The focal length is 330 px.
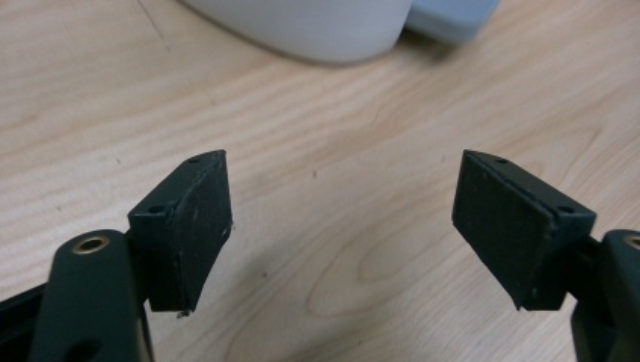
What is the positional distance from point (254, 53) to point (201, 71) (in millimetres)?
30

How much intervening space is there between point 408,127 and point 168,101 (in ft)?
0.37

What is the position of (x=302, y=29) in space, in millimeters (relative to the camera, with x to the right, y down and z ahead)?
(-9, -75, 161)

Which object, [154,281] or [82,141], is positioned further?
[82,141]

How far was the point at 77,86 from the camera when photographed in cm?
15.2

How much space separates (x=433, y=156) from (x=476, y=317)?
0.07 metres

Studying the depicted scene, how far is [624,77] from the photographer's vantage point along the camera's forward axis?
196 millimetres

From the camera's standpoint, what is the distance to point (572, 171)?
154mm

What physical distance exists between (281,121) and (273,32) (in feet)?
0.17

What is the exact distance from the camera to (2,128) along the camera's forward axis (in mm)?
136

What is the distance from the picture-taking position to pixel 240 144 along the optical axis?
0.471 ft

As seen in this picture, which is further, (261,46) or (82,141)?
(261,46)

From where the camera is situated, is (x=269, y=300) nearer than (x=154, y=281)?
No

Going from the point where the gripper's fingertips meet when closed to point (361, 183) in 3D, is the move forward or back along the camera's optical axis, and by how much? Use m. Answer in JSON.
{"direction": "forward", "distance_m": 0.027}

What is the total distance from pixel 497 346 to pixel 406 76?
0.13 m

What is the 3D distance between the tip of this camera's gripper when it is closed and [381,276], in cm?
3.6

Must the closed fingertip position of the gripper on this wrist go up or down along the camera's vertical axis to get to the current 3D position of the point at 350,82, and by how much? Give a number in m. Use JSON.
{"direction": "up", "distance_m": 0.054}

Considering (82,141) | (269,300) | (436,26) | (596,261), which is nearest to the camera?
(596,261)

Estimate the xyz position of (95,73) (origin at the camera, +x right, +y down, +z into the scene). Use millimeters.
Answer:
(-109, -52, 157)

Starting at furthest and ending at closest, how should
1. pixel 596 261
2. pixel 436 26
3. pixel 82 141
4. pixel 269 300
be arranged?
pixel 436 26
pixel 82 141
pixel 269 300
pixel 596 261

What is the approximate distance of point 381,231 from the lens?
12.8cm

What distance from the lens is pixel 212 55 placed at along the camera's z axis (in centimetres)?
17.1

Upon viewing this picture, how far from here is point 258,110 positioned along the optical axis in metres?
0.15

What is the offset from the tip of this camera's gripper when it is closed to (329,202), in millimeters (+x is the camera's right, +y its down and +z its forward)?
(-6, 7, 21)

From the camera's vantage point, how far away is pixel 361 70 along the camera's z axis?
0.579 feet

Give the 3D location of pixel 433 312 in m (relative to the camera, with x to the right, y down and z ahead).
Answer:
(0.040, 0.046, 0.113)

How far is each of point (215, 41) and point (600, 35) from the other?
0.817 ft
